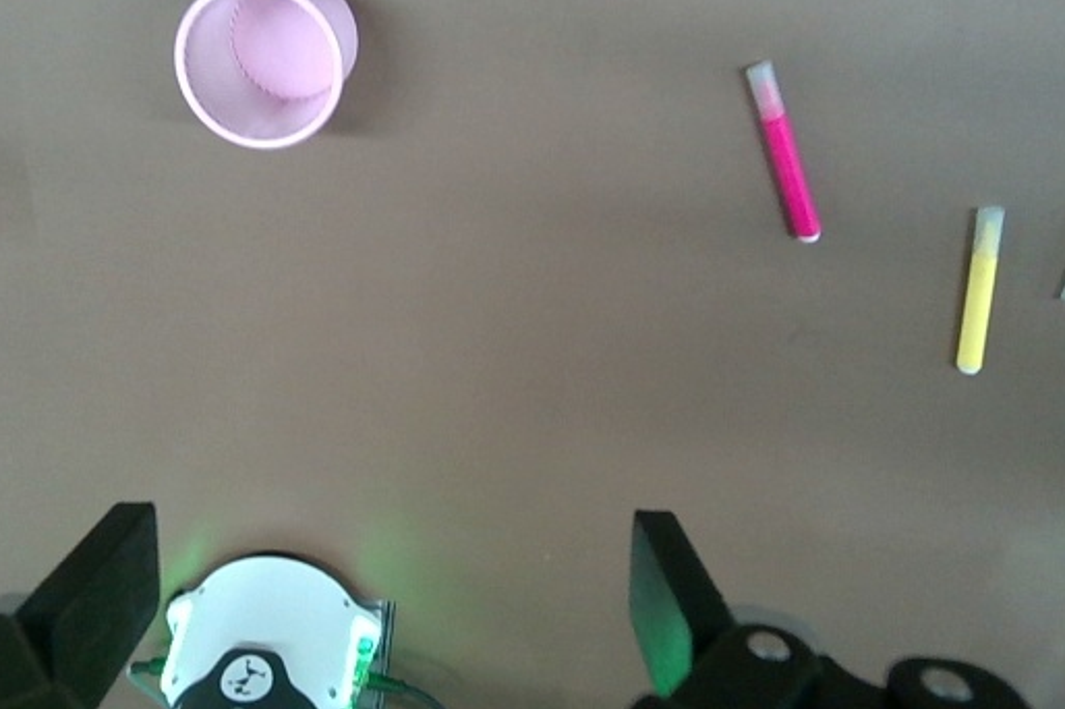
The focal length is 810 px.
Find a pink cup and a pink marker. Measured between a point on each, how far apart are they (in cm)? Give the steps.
Pink cup: at (264, 61), depth ≈ 51.3 cm
Pink marker: at (782, 150), depth ≈ 52.8 cm
Gap in the image plane ≈ 34.3 cm
Depth gap = 52.8 − 51.3 = 1.5 cm
Distance = √(gap in the image plane² + depth gap²) = √(34.3² + 1.5²) = 34.3 cm
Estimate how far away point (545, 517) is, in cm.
66.4
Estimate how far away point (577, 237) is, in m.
0.56
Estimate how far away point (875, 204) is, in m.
0.55
